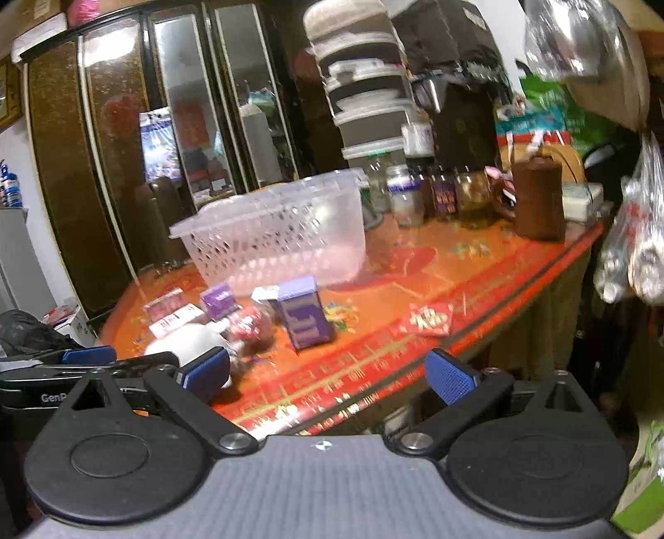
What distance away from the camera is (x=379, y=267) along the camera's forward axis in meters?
0.434

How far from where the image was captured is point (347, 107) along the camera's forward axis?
29.06 inches

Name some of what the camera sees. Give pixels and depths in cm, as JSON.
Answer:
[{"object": "white plush toy", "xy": [186, 341], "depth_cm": 24.1}, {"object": "red packet", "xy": [248, 327], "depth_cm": 29.9}]

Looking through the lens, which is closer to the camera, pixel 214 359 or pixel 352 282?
pixel 214 359

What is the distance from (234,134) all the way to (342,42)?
2.743 feet

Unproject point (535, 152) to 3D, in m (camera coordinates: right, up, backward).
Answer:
(0.674, 0.407, -0.784)

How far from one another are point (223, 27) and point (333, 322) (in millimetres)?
1586

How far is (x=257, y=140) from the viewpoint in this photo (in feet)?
4.476

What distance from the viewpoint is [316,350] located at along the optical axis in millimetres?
287

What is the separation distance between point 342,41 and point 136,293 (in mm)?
816

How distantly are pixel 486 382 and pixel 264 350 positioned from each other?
10.17 inches

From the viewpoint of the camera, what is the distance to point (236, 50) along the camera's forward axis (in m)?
1.163

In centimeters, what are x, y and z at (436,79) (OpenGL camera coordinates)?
(22.9, 42.1, -53.3)

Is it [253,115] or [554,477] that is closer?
[554,477]

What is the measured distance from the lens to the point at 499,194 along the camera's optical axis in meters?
0.463

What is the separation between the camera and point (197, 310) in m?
0.372

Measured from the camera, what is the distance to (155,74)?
1025mm

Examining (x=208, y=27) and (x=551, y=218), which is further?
(x=208, y=27)
